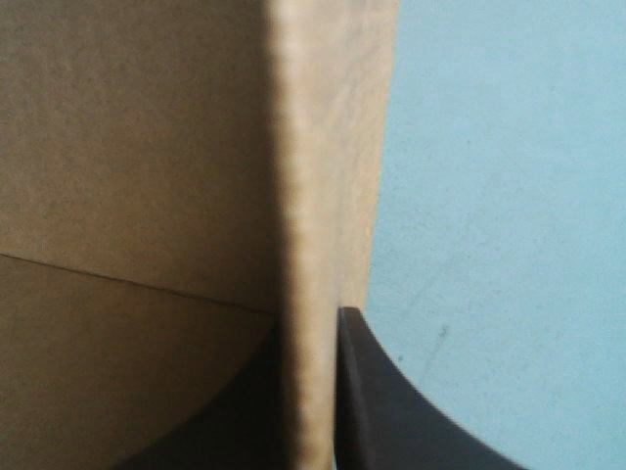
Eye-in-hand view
Quick one: depth of the surface at (x=576, y=402), in m?
=> 0.369 m
Which one is more distant from the lens: the surface at (x=198, y=298) or the surface at (x=578, y=136)?
=> the surface at (x=578, y=136)
depth from camera for the surface at (x=485, y=32)
(Unit: m)
=> 0.401 m
